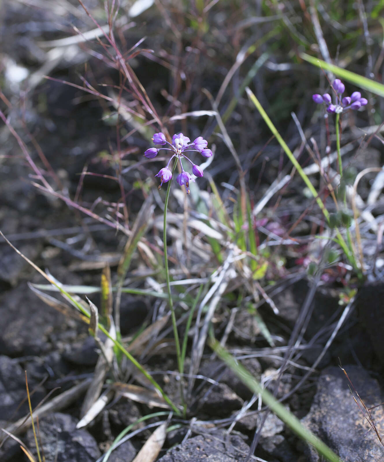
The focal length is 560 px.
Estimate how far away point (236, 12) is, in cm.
38.7
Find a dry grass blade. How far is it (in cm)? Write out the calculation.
Location: (130, 251)
Edge pixels: (117, 335), (148, 196)
Apparent size = √((148 − 117)² + (335 − 196)²) = 142 px
True size ≈ 7.7 cm
Depth = focal length × true size ÷ apparent size = 560 × 7.7 ÷ 142 = 30.4 cm
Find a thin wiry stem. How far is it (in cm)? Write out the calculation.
Location: (168, 288)
Edge pixels: (175, 160), (185, 413)
Apparent size = √((185 − 175)² + (413 − 160)²) = 253 px
True size ≈ 11.2 cm
Depth = focal length × true size ÷ apparent size = 560 × 11.2 ÷ 253 = 24.8 cm
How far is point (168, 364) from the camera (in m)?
0.289
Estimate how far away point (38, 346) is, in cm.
30.4
